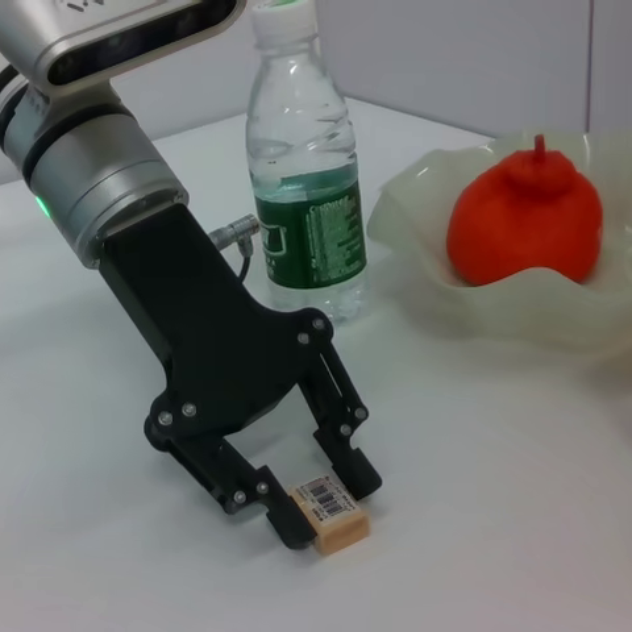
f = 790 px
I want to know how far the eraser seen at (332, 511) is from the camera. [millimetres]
317 millimetres
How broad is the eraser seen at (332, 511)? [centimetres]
2.0 centimetres
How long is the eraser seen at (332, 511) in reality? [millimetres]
31 millimetres
